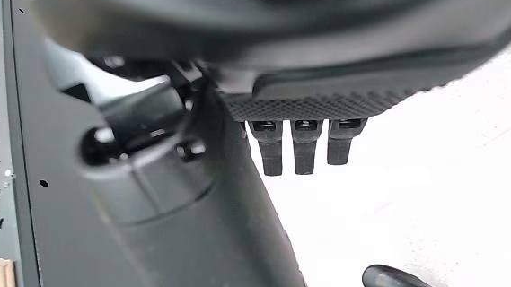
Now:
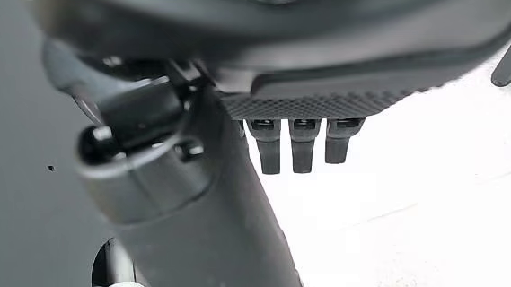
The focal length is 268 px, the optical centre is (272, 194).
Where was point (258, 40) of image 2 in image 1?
on the gripper
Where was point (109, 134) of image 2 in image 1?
on the gripper
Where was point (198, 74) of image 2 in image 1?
on the gripper
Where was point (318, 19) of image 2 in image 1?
on the gripper
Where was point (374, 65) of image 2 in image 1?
on the gripper
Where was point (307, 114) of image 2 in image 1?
on the gripper
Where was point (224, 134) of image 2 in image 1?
on the gripper
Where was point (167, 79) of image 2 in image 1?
on the gripper
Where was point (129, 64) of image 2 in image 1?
on the gripper
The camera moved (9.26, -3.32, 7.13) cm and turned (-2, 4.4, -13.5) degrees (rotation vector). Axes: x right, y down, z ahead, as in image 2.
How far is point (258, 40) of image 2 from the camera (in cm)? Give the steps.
Same point in image 1: it moves with the camera, so can't triangulate
Depth ≈ 4.7 cm
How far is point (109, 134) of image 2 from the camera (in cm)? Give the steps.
Same point in image 1: it moves with the camera, so can't triangulate
Depth ≈ 5.4 cm
